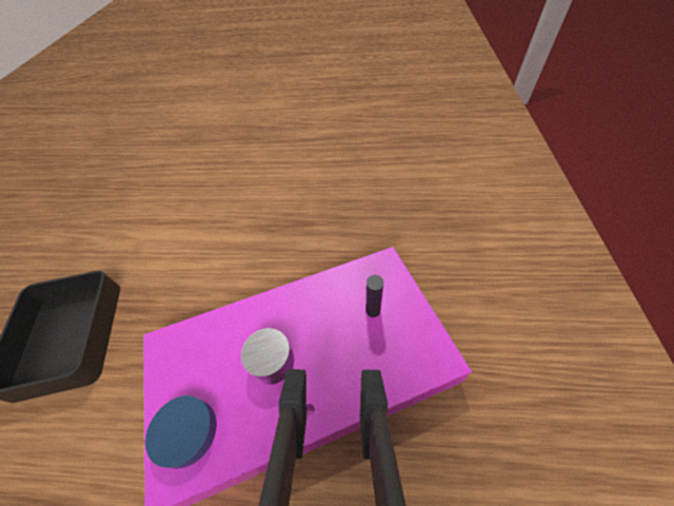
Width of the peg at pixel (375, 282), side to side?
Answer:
1.0 cm
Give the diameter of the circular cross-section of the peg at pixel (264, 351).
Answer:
2.6 cm
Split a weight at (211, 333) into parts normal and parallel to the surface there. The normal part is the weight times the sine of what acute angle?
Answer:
90 degrees
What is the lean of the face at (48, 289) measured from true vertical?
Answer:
0 degrees
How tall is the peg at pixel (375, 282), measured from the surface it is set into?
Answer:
3.5 cm
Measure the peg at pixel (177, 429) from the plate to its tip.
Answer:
1.0 cm
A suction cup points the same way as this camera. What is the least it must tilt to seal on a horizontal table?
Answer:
37 degrees
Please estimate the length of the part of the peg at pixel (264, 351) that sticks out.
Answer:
1.7 cm
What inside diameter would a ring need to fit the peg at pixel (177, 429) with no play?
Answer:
3.2 cm
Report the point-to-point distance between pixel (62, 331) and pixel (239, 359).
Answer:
14.7 cm
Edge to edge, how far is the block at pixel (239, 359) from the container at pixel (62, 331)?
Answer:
3.8 cm
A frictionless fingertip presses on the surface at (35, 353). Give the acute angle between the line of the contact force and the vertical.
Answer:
0 degrees
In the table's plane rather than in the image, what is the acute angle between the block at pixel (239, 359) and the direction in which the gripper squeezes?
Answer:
21 degrees
